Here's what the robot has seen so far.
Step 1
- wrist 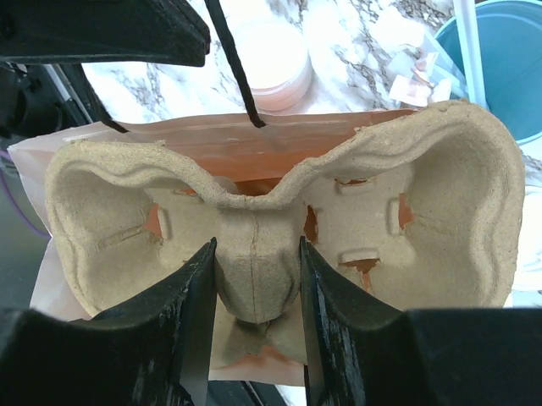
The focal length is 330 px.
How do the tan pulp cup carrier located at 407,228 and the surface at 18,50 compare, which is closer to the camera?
surface at 18,50

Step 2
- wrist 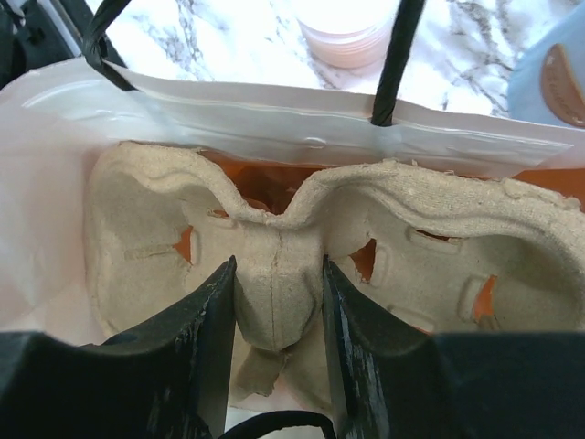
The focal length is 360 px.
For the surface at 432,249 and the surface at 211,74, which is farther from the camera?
surface at 211,74

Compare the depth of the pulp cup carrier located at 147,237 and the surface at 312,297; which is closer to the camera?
surface at 312,297

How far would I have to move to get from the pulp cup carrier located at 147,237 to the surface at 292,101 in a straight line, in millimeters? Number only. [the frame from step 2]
98

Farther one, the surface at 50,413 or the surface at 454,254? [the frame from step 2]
surface at 454,254

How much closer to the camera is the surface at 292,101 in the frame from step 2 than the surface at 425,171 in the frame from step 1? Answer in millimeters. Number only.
36

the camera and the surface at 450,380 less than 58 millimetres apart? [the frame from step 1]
yes

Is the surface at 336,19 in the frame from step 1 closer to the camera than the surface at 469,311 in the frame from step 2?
no

